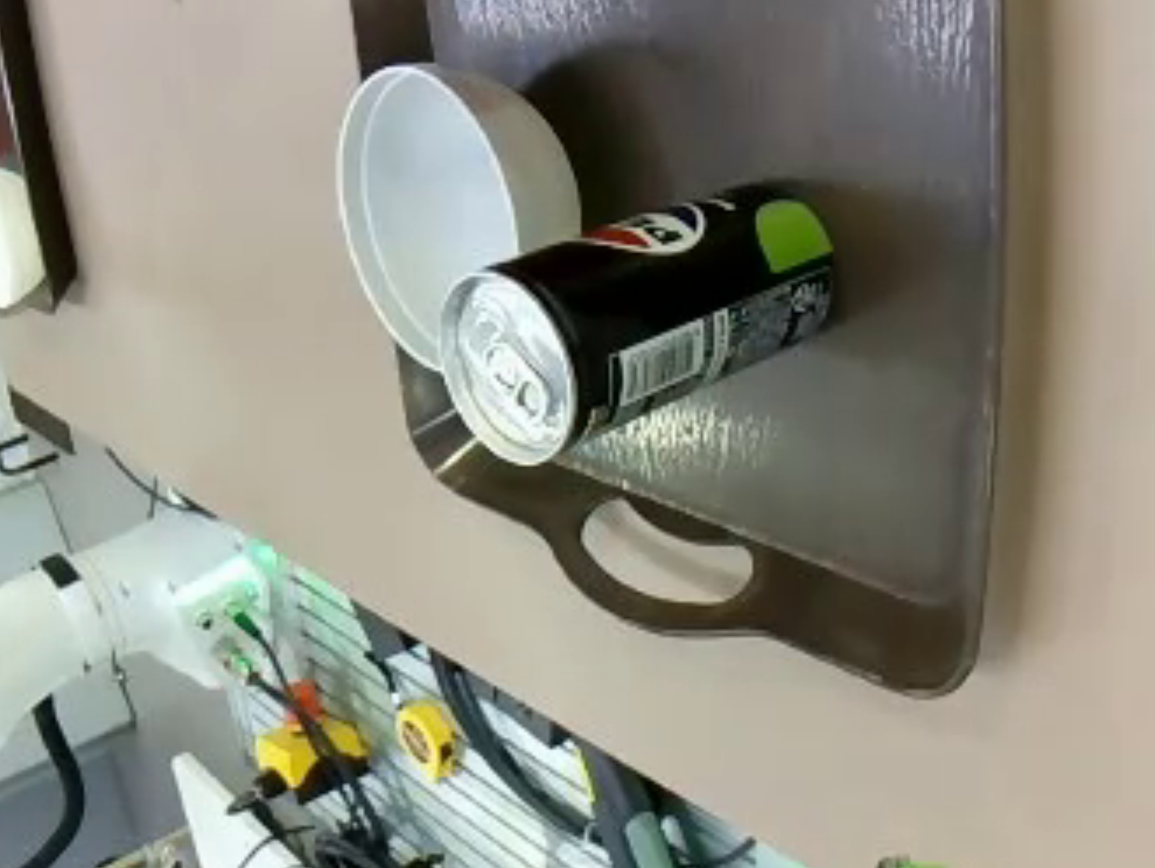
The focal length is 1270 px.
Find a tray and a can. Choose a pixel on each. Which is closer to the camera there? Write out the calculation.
Tray: pixel (789, 19), depth: about 34.7 cm
Can: pixel (593, 330), depth: about 31.0 cm
Depths: 31.0 < 34.7
Closer: can
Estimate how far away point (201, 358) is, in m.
0.786
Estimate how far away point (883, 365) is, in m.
0.370
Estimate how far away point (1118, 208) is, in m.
0.292
